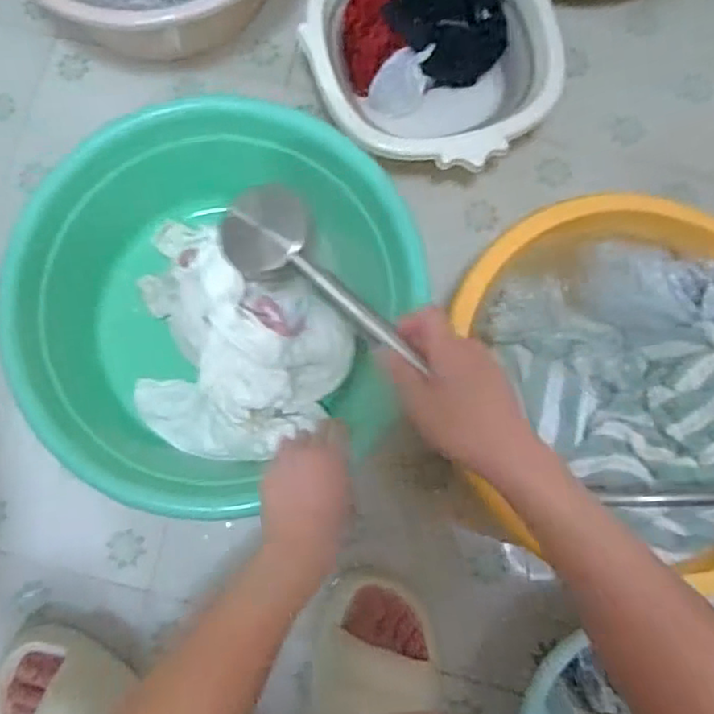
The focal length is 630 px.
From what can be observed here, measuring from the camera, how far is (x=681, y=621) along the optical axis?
0.357 meters

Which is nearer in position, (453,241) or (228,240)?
(228,240)

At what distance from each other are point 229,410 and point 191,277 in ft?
0.451

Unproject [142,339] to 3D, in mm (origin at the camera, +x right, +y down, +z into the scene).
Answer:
(-248, -21, 702)

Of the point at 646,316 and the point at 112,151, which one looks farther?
the point at 646,316

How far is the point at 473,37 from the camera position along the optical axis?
0.729m

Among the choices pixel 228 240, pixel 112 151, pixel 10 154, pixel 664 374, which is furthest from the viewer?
pixel 10 154

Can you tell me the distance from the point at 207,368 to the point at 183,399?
0.082m

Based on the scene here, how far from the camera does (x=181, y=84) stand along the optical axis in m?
0.749

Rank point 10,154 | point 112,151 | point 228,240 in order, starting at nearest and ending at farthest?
point 228,240 < point 112,151 < point 10,154

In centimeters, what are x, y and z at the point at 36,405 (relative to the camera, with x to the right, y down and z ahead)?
(-28.1, 4.2, 53.0)

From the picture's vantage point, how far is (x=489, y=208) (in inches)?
29.53

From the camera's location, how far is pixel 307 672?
65.1 cm

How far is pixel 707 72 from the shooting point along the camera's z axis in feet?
2.640

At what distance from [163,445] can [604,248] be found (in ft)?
1.595

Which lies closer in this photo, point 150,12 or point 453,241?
point 150,12

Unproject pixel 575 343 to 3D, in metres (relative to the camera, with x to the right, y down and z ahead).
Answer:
(0.203, -0.016, 0.634)

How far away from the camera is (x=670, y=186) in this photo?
2.485 ft

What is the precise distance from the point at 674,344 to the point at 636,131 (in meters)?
0.284

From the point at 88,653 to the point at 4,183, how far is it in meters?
0.522

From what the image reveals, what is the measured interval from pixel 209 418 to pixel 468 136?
0.405 meters

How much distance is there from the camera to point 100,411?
0.601 metres

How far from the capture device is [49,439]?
510 millimetres
